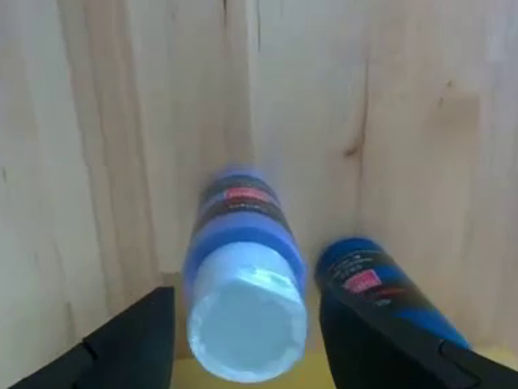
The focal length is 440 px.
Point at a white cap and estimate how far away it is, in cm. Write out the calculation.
Position in the image: (247, 316)
Endpoints: (247, 242), (247, 381)
Apparent size = 381 - 242 = 139 px
Actual size ≈ 3.2 cm
Distance from the camera = focal length · actual size / apparent size = 440 · 3.2 / 139 = 10.1 cm
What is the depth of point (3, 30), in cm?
16.9
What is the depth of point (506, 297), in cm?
19.8
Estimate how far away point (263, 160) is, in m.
0.182
